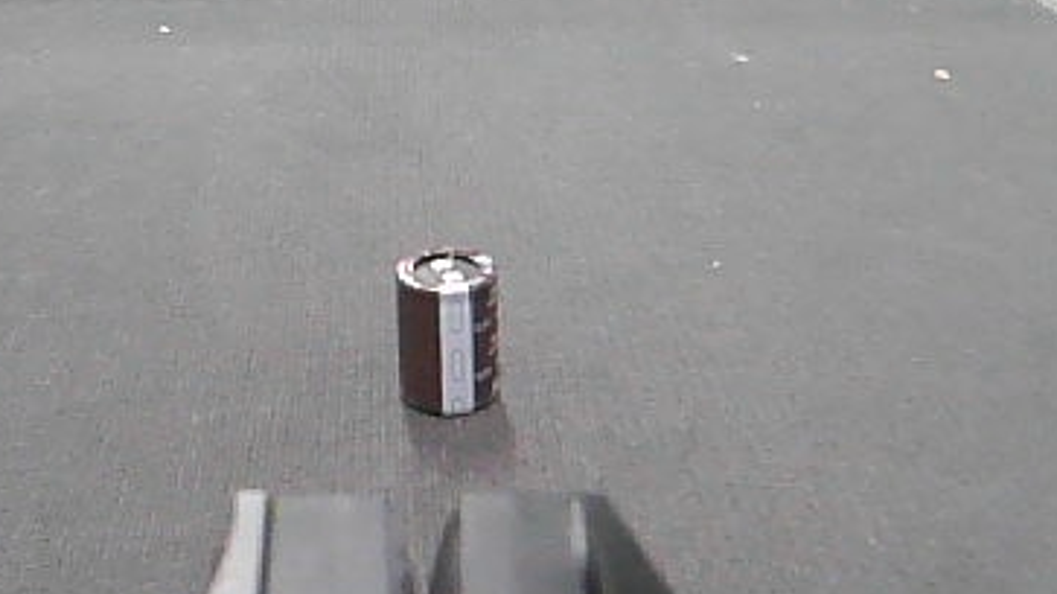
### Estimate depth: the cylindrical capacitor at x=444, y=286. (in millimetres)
Close to 405 millimetres.

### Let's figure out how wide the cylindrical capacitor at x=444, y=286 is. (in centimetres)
Looks like 2.8 centimetres.

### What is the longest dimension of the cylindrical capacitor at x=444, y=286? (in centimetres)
Probably 4.9 centimetres.

